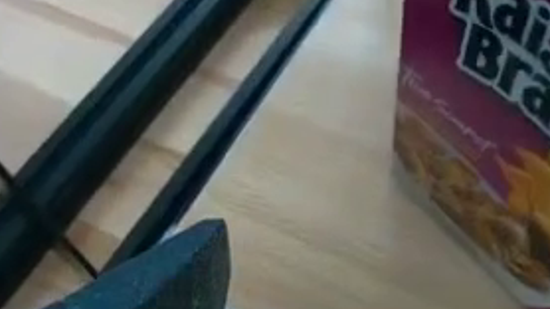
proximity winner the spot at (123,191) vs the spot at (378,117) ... the spot at (378,117)
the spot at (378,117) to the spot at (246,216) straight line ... 0.058 m
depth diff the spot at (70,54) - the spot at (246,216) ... 0.117 m
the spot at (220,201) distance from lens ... 0.214 m
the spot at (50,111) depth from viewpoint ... 0.307 m
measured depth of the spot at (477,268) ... 0.190 m
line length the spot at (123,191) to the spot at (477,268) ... 0.154 m
